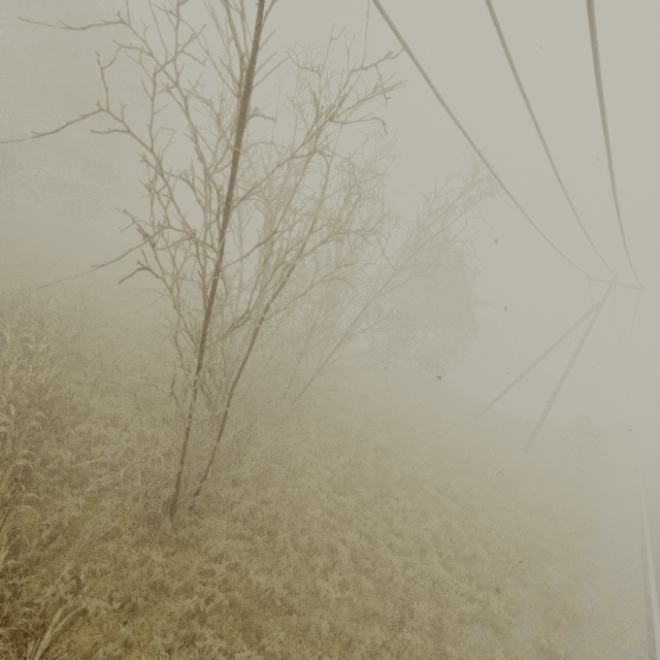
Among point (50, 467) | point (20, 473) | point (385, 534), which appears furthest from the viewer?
point (385, 534)

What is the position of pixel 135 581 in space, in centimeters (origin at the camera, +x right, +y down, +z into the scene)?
(-350, 452, 594)

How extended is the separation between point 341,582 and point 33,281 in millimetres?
18998

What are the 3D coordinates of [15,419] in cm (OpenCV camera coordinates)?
(-672, 191, 706)

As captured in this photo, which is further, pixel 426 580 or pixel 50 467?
pixel 426 580

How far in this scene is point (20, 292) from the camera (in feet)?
40.5

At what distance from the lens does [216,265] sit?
14.7ft

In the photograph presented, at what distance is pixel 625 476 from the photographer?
85.9 feet

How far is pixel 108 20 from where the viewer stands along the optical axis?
22531 mm

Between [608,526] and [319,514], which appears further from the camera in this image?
[608,526]

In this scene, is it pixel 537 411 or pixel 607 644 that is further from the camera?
pixel 537 411

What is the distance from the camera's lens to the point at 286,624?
668 cm

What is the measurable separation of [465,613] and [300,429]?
786cm

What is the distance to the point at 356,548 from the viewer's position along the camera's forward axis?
29.1 ft

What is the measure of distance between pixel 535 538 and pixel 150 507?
1403 cm

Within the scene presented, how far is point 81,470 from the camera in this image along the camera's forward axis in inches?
297

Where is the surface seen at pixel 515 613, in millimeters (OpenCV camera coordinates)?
(5176, 7915, 9227)

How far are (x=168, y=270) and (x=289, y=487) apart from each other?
24327mm

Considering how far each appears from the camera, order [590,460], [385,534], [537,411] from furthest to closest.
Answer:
[537,411] → [590,460] → [385,534]

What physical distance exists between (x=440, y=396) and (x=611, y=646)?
17.0 m

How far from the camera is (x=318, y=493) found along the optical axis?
10570 mm

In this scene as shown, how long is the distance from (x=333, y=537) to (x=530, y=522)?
380 inches
